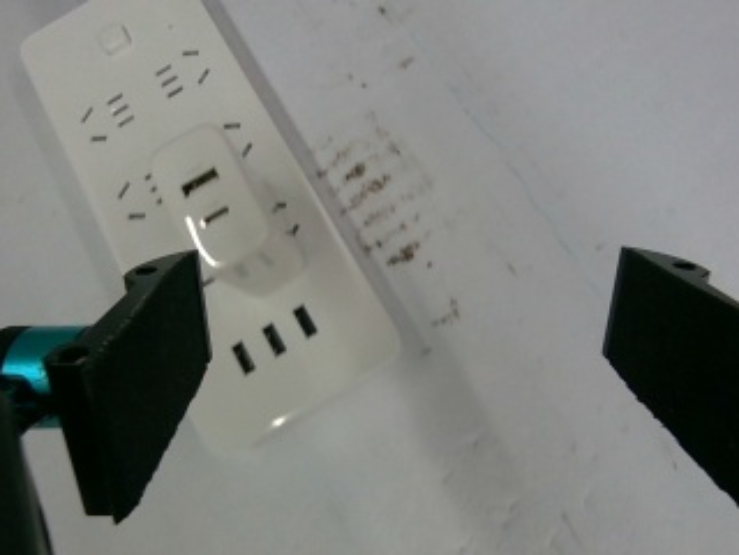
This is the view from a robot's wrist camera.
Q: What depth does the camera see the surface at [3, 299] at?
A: 23.6 centimeters
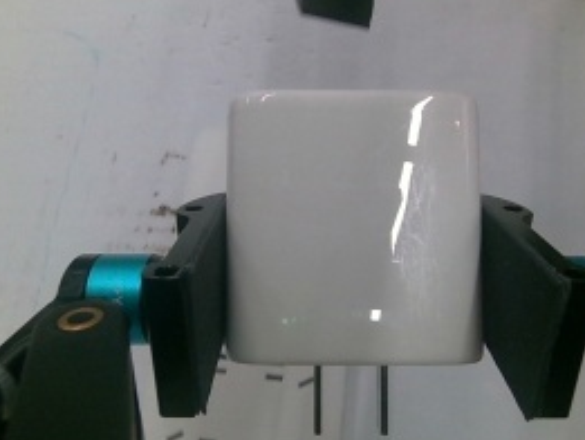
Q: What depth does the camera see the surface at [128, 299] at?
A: 8.3 centimeters
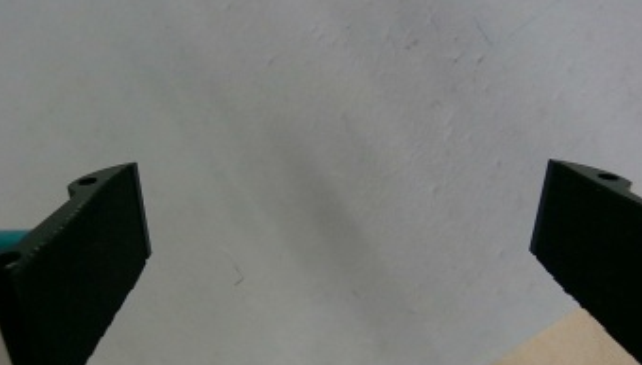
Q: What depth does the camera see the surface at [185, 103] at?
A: 17.4 centimeters
